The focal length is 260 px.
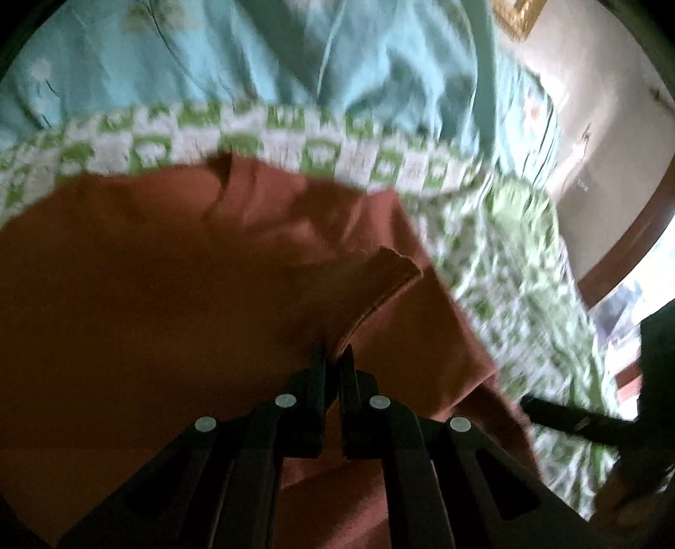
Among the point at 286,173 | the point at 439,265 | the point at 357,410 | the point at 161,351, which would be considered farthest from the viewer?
the point at 439,265

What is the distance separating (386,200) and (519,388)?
24.6 cm

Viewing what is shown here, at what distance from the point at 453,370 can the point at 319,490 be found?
113 mm

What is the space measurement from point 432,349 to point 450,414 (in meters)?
0.047

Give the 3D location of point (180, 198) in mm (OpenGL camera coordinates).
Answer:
(-115, 64, -165)

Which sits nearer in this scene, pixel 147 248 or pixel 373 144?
pixel 147 248

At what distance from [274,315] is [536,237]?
53.8cm

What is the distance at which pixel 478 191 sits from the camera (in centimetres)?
31.5

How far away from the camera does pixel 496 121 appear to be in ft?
0.896

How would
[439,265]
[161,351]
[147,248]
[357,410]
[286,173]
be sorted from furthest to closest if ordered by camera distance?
[439,265] → [286,173] → [147,248] → [161,351] → [357,410]

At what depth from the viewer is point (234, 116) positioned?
0.175 metres

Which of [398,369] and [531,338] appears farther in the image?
[531,338]

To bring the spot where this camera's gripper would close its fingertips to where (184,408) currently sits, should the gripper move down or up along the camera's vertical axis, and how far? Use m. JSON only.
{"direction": "down", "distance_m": 0.033}

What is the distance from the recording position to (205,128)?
16.8 cm

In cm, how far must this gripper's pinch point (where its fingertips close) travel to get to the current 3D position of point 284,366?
2.8

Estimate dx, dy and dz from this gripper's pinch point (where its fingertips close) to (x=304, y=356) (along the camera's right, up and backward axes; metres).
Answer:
(-0.015, -0.005, -0.008)

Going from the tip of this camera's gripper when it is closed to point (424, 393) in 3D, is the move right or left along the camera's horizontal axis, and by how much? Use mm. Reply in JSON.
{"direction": "right", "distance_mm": 57}

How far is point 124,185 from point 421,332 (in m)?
0.246

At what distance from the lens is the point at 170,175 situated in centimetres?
16.2

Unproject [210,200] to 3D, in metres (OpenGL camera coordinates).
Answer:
(-0.095, 0.064, -0.180)

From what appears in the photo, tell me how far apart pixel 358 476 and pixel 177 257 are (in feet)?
0.600

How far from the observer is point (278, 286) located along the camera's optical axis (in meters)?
0.171

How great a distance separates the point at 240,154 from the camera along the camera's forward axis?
0.624ft

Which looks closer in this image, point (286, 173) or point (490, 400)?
point (490, 400)

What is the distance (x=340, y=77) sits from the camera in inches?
7.16

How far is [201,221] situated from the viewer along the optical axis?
0.173 metres

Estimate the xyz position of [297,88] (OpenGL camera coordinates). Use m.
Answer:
(-0.033, 0.184, -0.193)
